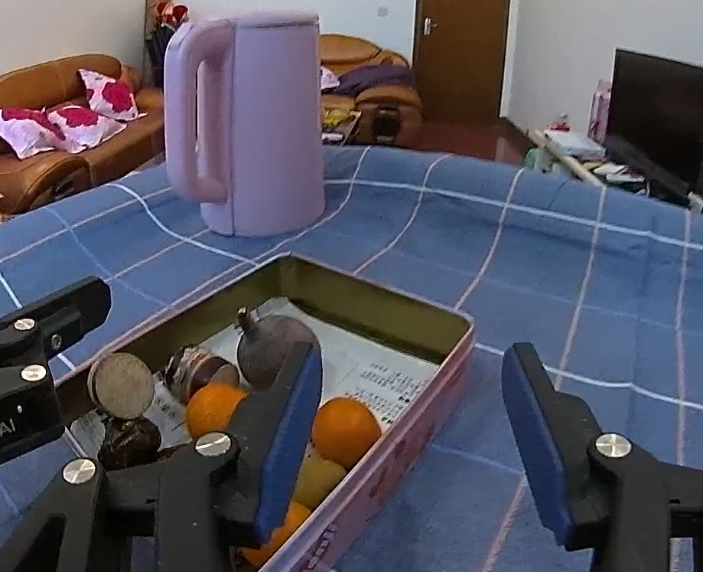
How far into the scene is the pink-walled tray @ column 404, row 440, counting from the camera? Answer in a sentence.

The estimated depth of the pink-walled tray @ column 404, row 440 from the camera is 202 mm.

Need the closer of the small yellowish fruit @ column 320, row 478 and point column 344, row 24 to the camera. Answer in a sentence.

Of the small yellowish fruit @ column 320, row 478 and point column 344, row 24, nearest the camera position is the small yellowish fruit @ column 320, row 478.

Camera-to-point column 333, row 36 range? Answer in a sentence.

Looking through the camera, point column 333, row 36 is about 3574 mm away.

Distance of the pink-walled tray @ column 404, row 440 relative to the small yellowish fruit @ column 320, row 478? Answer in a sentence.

From the small yellowish fruit @ column 320, row 478 to the pink-walled tray @ column 404, row 440 it is 42 mm.

